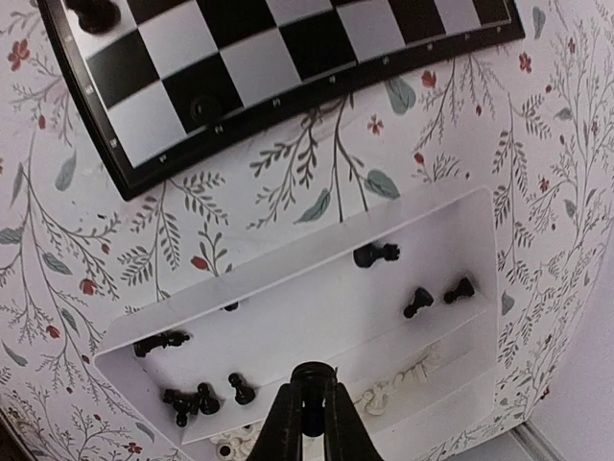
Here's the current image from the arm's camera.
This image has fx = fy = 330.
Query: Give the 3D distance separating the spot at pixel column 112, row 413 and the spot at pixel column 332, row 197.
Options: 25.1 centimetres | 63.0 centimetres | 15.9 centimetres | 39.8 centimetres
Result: 25.1 centimetres
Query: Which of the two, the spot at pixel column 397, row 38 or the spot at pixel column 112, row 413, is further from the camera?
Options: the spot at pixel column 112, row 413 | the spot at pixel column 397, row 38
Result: the spot at pixel column 112, row 413
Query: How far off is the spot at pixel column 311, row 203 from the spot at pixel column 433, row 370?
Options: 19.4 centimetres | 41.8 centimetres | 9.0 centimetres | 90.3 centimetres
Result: 19.4 centimetres
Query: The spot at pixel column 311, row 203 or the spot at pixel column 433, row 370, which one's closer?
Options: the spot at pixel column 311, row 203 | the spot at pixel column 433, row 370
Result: the spot at pixel column 311, row 203
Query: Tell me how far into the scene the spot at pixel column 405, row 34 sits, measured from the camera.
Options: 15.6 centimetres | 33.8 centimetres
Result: 15.6 centimetres
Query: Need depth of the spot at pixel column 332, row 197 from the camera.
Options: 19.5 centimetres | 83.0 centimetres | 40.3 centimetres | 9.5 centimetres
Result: 19.5 centimetres
